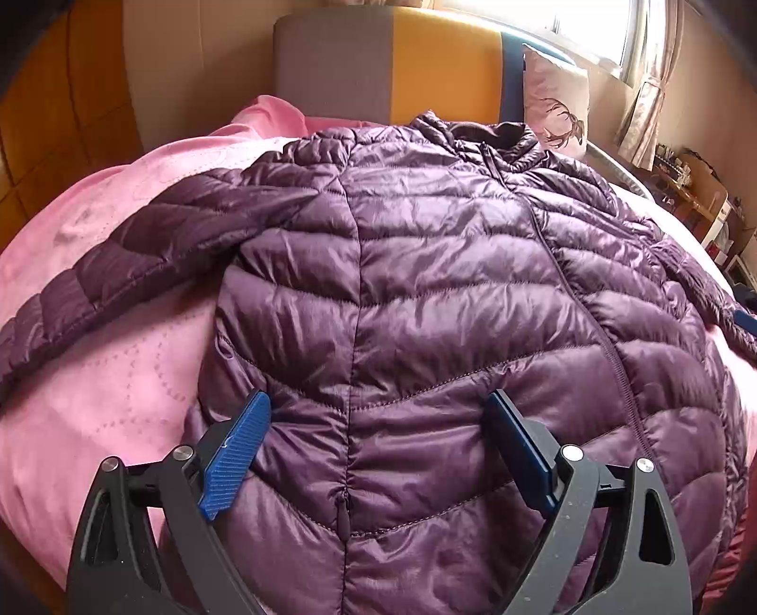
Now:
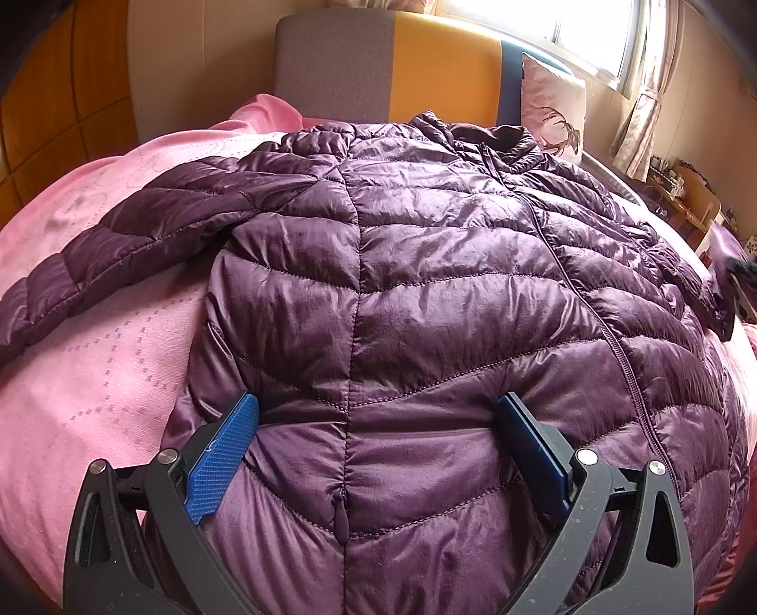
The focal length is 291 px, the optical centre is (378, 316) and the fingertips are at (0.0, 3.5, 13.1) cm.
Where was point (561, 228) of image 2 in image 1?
[560, 230]
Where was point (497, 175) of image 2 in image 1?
[498, 176]
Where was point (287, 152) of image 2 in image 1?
[289, 163]
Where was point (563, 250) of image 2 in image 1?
[562, 253]
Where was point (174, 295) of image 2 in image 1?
[187, 311]
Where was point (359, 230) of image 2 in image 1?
[359, 245]
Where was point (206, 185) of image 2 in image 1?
[212, 202]
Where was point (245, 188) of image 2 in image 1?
[249, 205]
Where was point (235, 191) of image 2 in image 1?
[240, 209]
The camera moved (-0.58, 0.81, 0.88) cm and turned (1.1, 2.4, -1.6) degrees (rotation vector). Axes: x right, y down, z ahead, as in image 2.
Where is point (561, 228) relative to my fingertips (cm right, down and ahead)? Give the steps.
Match in image 1: (560, 230)
Lens distortion: noticeable, but triangulation still works here
Corrected for the turn = (560, 230) rotated by (-1.1, -2.4, 1.6) degrees = (545, 243)
Disparity in x = 545 - 561 = -16 px
Pixels from centre = 545 - 378 = 167 px
Depth = (focal length * move right - pixels from centre * move ahead) / disparity = (291 * (-0.58) - 167 * 0.88) / (-16) = (-168.78 - 146.96) / (-16) = -315.74 / (-16) = 19.7 cm
Right of the camera ≈ 15.0 cm
Down from the camera ≈ -7.3 cm
From the fingertips = (right, down, depth) - fingertips = (15.0, -7.3, 19.7) - (0.0, 3.5, 13.1) = (15.0, -10.8, 6.6) cm
If I closed now, would that point be between the fingertips? no
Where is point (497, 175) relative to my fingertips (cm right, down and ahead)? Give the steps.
Match in image 1: (498, 176)
Lens distortion: noticeable, but triangulation still works here
Corrected for the turn = (498, 176) rotated by (-1.1, -2.4, 1.6) degrees = (487, 188)
Disparity in y = 188 - 175 = 13 px
Pixels from centre = 188 - 316 = -128 px
Depth = (focal length * move down - pixels from centre * move ahead) / disparity = (291 * 0.81 - (-128) * 0.88) / 13 = (235.71 - (-112.64)) / 13 = 348.35 / 13 = 26.8 cm
Right of the camera ≈ 12.8 cm
Down from the camera ≈ -15.1 cm
From the fingertips = (right, down, depth) - fingertips = (12.8, -15.1, 26.8) - (0.0, 3.5, 13.1) = (12.8, -18.6, 13.7) cm
If I closed now, would that point be between the fingertips? no
